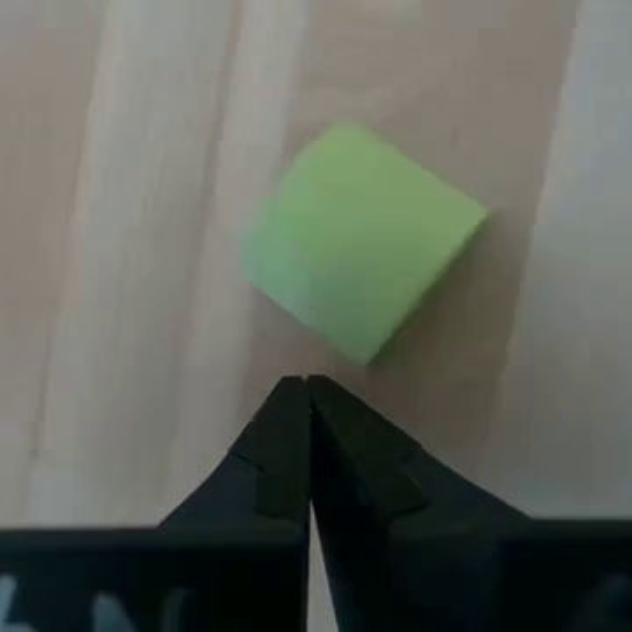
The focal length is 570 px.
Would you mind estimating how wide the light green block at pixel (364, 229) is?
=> 3.1 cm
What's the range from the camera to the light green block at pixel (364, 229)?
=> 9.1 cm
